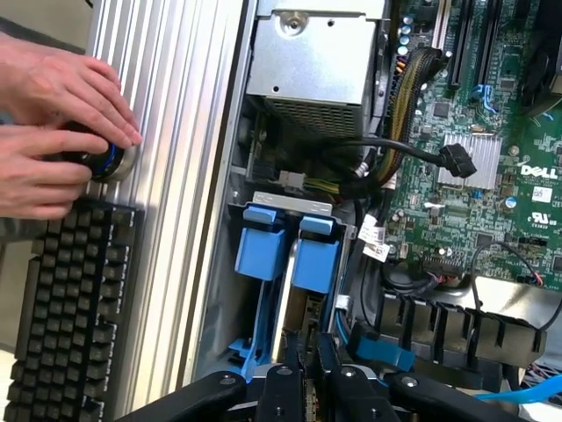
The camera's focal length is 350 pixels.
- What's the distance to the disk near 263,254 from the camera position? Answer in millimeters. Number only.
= 191
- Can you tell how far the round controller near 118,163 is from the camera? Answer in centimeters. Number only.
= 37.7
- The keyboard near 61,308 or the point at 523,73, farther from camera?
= keyboard near 61,308
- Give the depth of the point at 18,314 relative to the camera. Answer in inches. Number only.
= 16.4
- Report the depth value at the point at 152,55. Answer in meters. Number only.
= 0.397
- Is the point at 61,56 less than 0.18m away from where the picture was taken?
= No
